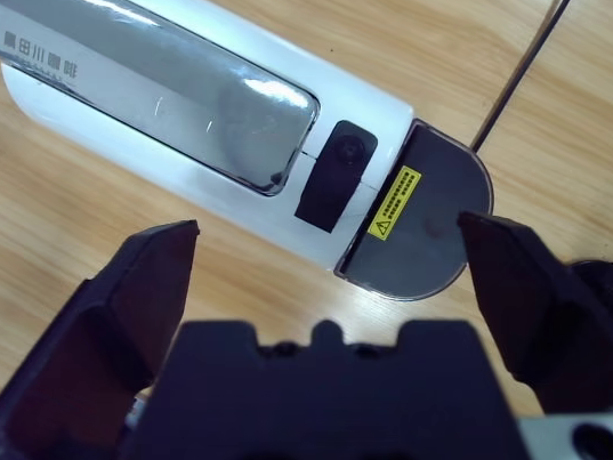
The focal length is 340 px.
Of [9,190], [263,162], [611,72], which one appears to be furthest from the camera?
[9,190]

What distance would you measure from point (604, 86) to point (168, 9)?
415 mm

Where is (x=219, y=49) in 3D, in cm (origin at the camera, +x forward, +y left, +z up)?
(15.5, 3.8, 8.0)

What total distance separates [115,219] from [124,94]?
0.282m

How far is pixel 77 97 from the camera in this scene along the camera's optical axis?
6.46 inches

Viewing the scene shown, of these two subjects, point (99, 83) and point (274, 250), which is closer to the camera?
point (99, 83)

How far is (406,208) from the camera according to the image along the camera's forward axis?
20.2cm

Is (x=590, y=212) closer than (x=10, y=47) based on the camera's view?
No

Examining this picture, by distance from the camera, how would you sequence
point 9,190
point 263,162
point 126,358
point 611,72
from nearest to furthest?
1. point 126,358
2. point 263,162
3. point 611,72
4. point 9,190

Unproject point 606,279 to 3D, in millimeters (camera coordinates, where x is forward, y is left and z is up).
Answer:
(340, -321, -52)

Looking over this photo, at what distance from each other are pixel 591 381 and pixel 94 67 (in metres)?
0.206

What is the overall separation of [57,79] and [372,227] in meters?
0.174

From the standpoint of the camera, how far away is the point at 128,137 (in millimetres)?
167

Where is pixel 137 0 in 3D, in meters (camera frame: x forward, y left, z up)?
(0.160, 0.076, 0.104)

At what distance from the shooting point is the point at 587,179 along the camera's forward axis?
344 millimetres

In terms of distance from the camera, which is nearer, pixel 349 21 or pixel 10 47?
pixel 10 47

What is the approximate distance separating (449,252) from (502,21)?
29.3 centimetres

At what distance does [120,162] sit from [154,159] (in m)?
0.029

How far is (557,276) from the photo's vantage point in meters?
0.076

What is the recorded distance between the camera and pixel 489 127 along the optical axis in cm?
34.8

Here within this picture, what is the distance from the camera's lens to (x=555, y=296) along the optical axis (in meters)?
0.072

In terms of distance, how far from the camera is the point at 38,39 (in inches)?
6.17

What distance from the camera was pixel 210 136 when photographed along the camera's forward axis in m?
0.156
